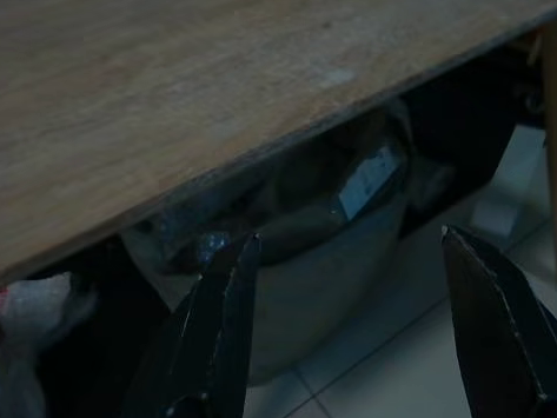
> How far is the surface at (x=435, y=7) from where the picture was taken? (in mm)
approx. 409 millimetres
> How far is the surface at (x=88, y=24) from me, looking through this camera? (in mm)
approx. 493 millimetres
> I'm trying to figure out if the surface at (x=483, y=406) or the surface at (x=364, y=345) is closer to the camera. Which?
the surface at (x=483, y=406)
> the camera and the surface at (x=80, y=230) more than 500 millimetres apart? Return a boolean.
false
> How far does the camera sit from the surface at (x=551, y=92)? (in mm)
approx. 700 millimetres
